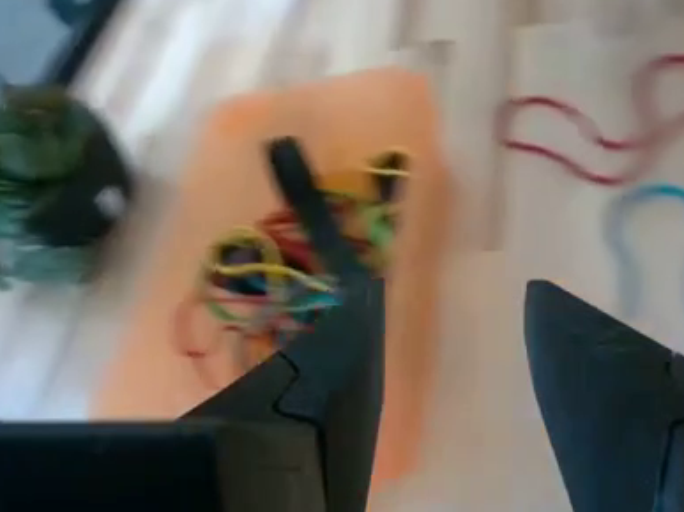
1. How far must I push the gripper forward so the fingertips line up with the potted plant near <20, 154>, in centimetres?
20.2 cm
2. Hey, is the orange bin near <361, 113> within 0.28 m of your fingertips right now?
yes
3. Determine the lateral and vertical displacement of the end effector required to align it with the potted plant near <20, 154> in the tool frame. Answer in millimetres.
220 mm left / 24 mm down
